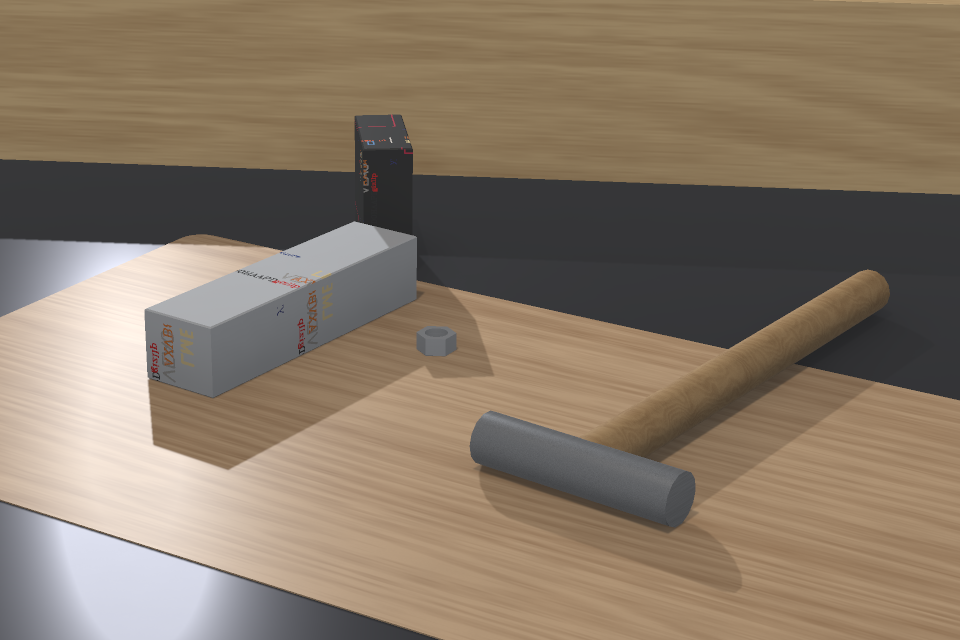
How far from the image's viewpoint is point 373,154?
1.216m

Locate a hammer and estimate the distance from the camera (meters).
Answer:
(669, 414), 1.005 meters

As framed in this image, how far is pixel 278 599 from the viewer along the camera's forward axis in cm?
87.0

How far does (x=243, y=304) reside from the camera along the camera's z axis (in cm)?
108.3

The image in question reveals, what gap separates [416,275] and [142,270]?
17.5 cm

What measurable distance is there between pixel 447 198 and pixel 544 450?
45.5 centimetres

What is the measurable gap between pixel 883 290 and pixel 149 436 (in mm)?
435

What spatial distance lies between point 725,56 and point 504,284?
0.301 metres

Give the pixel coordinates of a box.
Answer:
(279, 308)

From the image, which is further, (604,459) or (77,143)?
(77,143)

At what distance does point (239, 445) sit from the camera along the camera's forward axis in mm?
1013

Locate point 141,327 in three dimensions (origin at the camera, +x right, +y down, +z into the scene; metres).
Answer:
(-0.192, 0.004, 1.159)

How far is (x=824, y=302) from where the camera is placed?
1.140m

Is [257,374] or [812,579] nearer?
[812,579]

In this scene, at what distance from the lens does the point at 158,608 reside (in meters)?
0.862

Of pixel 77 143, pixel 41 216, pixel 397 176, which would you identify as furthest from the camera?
pixel 77 143

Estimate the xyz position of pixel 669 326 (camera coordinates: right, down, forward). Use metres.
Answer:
(0.109, 0.004, 1.174)

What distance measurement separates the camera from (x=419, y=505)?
0.954 metres

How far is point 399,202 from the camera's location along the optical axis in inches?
48.40
